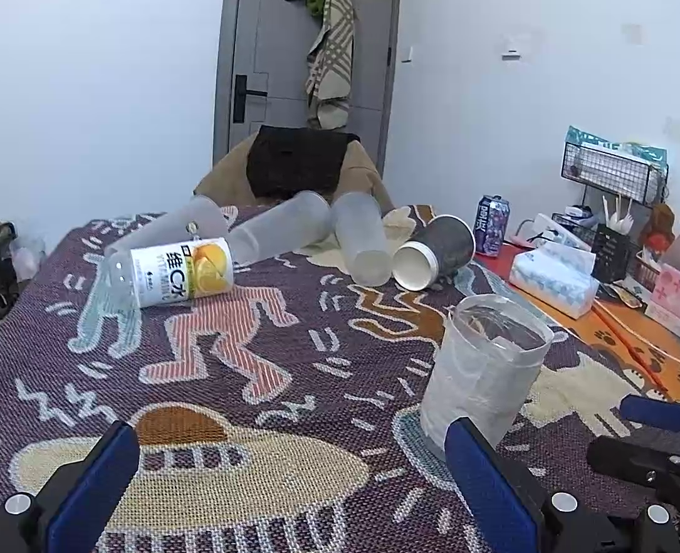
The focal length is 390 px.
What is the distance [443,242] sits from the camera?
516 mm

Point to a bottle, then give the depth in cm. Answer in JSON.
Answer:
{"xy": [172, 274], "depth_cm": 36.3}

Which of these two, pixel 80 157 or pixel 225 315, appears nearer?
pixel 225 315

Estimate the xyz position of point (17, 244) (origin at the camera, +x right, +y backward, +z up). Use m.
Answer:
(-1.555, -1.393, 0.208)

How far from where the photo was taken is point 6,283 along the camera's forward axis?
131.2 cm

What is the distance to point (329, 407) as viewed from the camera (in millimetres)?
281

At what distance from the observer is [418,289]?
502 mm

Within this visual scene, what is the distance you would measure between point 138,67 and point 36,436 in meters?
1.76

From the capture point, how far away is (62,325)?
307 mm

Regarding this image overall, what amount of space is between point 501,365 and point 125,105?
183.5 cm

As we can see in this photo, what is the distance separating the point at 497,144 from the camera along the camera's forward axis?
129.6 centimetres

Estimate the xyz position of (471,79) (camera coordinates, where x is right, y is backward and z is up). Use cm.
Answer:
(55.3, -136.2, 80.2)

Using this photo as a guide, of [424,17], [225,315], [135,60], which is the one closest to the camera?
[225,315]

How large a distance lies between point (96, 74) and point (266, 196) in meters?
1.11

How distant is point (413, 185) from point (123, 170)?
1.39 meters

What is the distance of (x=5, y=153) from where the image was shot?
124.4 centimetres

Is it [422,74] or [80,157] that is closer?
[80,157]

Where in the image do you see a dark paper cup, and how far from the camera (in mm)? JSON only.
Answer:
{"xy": [438, 252], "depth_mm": 496}

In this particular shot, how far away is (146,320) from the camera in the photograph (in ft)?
1.16
